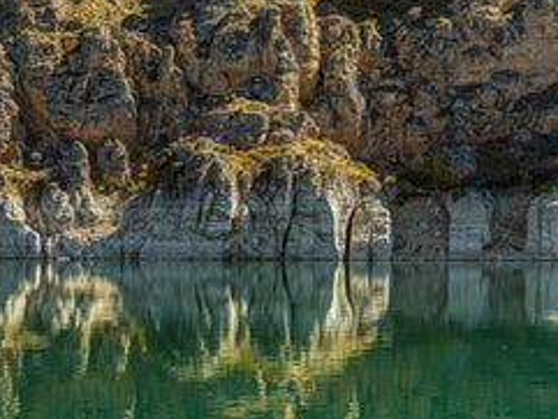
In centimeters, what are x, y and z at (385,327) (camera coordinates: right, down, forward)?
(462, 521, 5051)

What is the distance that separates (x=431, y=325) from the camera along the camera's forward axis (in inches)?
2032

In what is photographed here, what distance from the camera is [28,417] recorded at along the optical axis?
2833 cm

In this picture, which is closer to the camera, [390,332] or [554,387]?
[554,387]

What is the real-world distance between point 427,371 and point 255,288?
40.0 meters

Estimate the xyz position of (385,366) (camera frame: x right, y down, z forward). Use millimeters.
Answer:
(3480, 5227, 38031)

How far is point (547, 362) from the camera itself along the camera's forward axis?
39.6m

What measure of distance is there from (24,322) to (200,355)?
45.2 feet

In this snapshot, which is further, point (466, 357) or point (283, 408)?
point (466, 357)

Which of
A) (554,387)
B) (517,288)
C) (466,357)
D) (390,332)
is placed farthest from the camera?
(517,288)

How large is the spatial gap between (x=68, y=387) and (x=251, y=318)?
22.4 m

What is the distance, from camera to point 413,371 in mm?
37063

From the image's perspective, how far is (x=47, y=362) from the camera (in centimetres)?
3817

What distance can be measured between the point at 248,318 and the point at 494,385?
21.7 metres

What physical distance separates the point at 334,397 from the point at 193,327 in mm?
19028

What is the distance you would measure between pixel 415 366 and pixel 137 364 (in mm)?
9275

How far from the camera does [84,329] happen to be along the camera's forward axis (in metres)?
48.6

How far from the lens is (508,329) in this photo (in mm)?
49689

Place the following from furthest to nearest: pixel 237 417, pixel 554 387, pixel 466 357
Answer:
pixel 466 357 > pixel 554 387 > pixel 237 417

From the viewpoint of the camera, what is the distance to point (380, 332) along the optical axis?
48.6 metres

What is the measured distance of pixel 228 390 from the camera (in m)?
33.2

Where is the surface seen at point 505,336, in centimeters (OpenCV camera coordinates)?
(907, 516, 4702)

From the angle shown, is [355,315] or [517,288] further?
[517,288]
